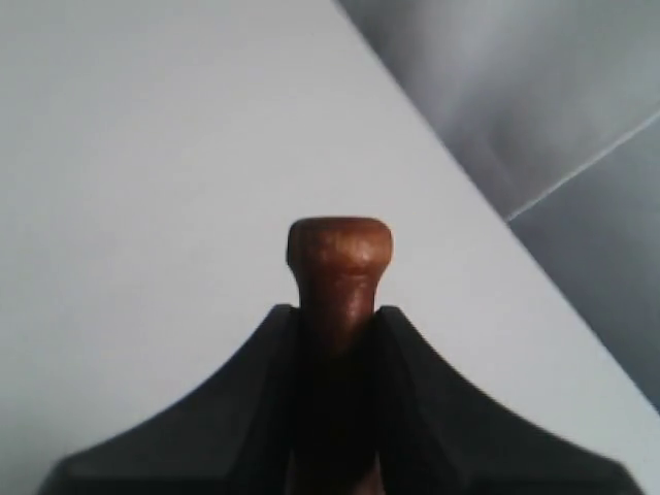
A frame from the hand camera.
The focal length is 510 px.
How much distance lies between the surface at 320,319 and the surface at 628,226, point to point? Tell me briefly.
About 53.1 centimeters, straight-line.
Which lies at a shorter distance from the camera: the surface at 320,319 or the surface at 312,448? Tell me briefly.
the surface at 312,448
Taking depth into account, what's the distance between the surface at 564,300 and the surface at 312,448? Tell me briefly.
Around 50.5 centimeters.
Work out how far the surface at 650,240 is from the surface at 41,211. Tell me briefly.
Best guess: 56.7 centimeters.
